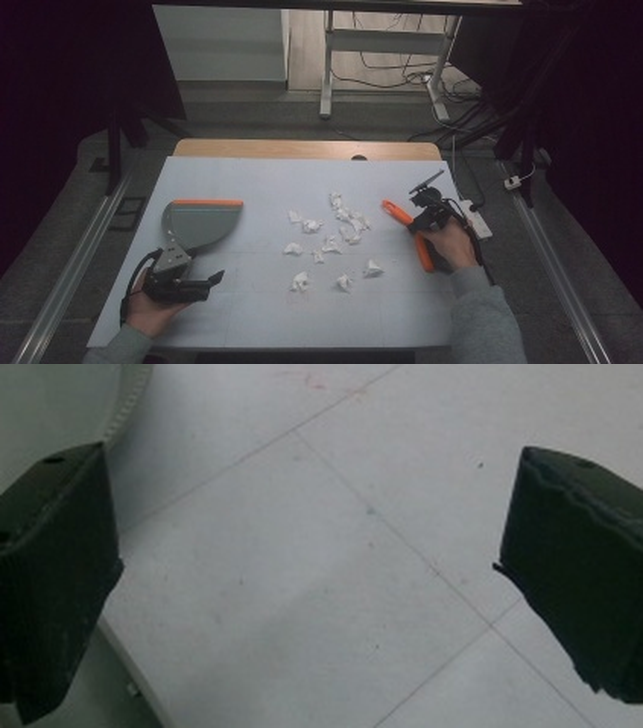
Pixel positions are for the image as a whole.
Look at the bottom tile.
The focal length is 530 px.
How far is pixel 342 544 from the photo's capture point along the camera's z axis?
0.549 ft

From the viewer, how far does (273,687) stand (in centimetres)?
14.5

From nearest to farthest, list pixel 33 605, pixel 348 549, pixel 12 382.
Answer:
pixel 33 605 → pixel 348 549 → pixel 12 382

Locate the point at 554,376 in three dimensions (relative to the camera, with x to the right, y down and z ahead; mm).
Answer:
(89, -65, 206)

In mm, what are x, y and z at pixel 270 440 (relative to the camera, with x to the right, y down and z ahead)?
(-18, -38, 185)

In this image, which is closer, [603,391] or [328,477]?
[328,477]

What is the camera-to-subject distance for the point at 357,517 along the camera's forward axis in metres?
0.172

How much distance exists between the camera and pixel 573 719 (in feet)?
0.478

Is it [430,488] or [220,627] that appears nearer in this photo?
[220,627]

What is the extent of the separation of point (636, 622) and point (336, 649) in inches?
3.36

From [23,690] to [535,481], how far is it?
0.301ft

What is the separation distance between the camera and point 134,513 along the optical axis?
16.7cm

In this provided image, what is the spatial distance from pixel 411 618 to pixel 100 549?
0.093 meters

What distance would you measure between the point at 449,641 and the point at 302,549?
0.168 ft

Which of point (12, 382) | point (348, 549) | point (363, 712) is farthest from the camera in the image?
point (12, 382)

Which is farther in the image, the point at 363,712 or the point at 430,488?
the point at 430,488

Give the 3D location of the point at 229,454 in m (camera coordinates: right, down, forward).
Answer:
(-0.033, -0.032, 0.181)

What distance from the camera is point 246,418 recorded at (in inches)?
7.47

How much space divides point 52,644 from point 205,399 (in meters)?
0.138

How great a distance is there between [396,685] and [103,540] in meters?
0.089

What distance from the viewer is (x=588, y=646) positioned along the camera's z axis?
0.291 feet

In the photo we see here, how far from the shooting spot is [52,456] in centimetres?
9.2

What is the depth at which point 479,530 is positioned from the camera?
172 mm
